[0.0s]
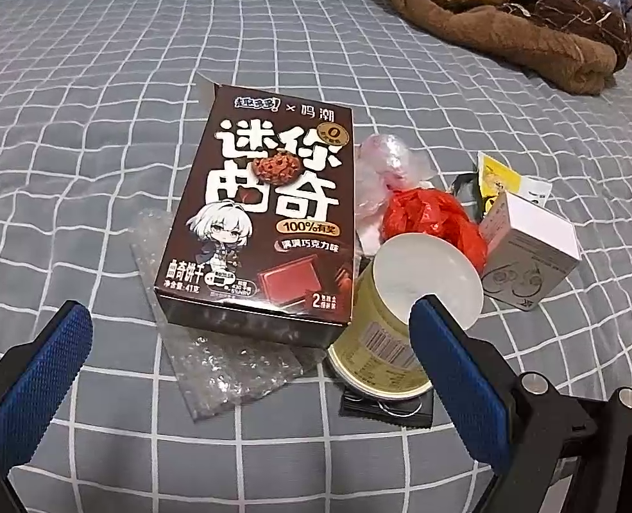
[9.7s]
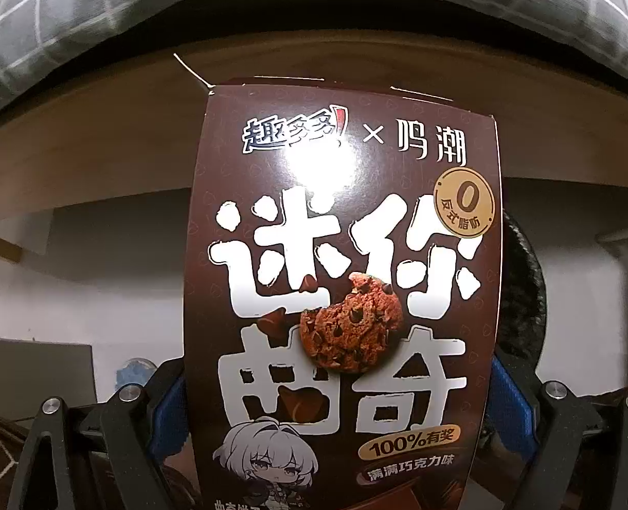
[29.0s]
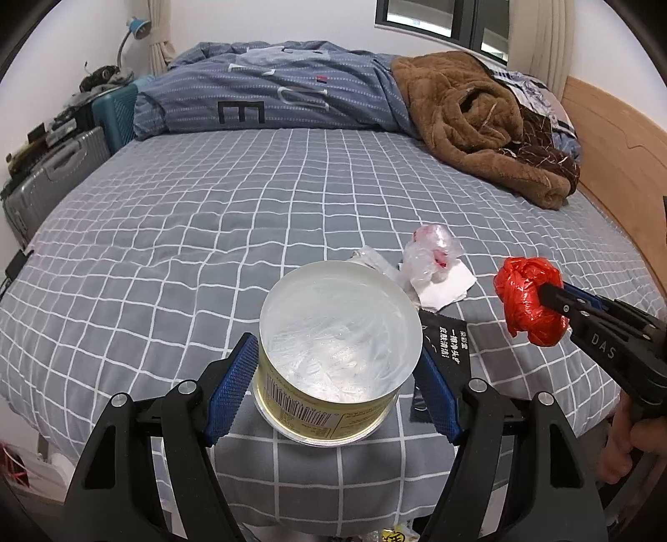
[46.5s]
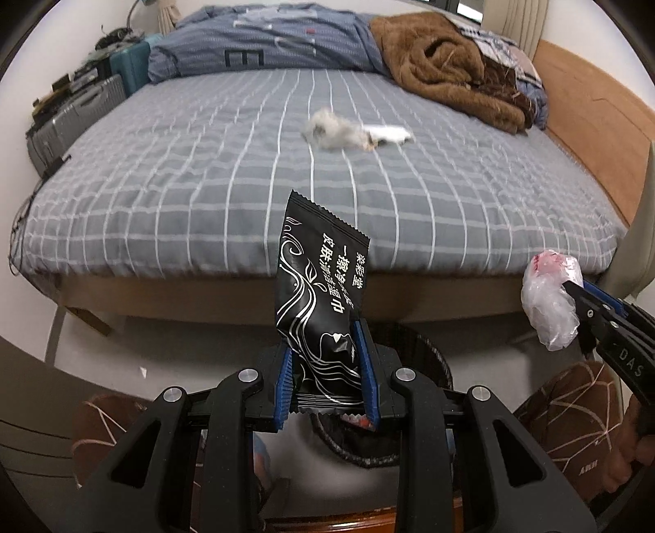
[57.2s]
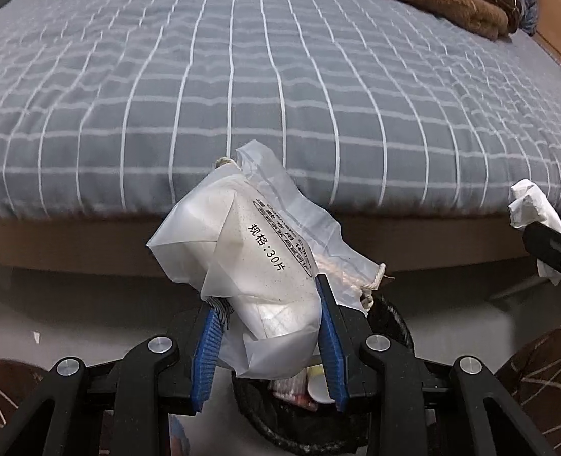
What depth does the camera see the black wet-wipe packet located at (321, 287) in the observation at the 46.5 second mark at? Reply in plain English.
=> 110 millimetres or so.
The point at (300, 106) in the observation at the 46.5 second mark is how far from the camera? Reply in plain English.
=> It's 452 millimetres away.
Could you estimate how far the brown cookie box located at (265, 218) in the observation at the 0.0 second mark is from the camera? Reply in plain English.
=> Around 195 millimetres.
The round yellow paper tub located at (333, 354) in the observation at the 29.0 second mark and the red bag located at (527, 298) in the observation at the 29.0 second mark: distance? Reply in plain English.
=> Looks like 175 millimetres.
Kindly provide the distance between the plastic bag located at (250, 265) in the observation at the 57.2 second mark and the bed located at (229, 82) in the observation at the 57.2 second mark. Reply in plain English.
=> About 248 millimetres apart.
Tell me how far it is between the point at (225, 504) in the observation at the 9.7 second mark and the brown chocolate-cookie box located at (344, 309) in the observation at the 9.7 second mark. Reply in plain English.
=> It comes to 70 millimetres.
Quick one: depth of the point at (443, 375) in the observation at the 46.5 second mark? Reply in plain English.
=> Looks like 436 millimetres.
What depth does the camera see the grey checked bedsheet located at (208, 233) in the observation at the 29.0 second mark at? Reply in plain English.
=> That's 320 millimetres.
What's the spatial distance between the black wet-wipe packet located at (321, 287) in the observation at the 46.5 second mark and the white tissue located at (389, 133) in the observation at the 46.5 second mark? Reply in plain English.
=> ~386 millimetres
